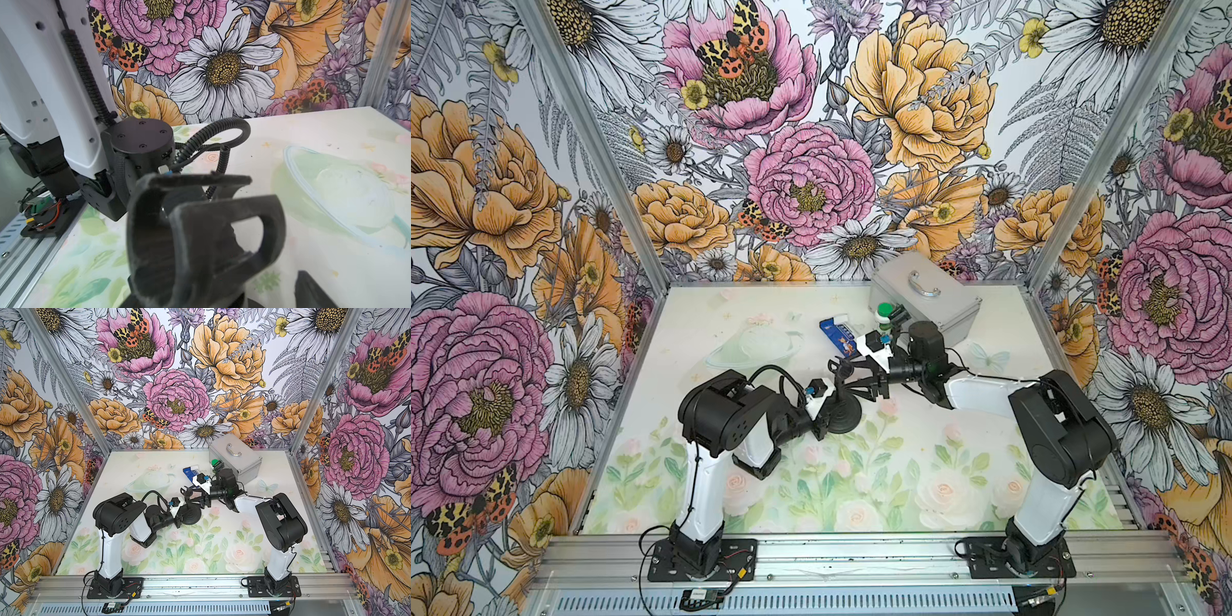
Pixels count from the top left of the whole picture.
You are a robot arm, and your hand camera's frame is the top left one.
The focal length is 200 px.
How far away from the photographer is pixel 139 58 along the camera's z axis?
0.588 m

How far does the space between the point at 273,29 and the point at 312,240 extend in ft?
1.623

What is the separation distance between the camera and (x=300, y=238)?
0.272 meters

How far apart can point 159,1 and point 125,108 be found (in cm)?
28.9

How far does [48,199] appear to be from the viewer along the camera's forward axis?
1.332 feet

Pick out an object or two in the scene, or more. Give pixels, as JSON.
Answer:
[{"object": "clip", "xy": [208, 241]}]

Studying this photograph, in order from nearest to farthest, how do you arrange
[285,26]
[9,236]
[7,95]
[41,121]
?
[7,95] < [41,121] < [9,236] < [285,26]

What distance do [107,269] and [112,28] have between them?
532mm

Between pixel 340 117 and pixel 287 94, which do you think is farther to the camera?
pixel 287 94

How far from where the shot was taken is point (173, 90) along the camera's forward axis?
62.3 centimetres

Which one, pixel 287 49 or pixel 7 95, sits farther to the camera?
pixel 287 49

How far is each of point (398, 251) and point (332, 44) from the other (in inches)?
20.03

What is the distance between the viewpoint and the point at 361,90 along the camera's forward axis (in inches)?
22.95

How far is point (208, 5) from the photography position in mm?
518

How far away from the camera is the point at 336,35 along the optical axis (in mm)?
523

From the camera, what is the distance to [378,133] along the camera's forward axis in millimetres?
446

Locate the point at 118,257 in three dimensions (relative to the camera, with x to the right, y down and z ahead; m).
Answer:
(-0.124, 0.140, 0.299)

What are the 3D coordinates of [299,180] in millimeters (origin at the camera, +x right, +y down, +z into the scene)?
(180, 49, 366)
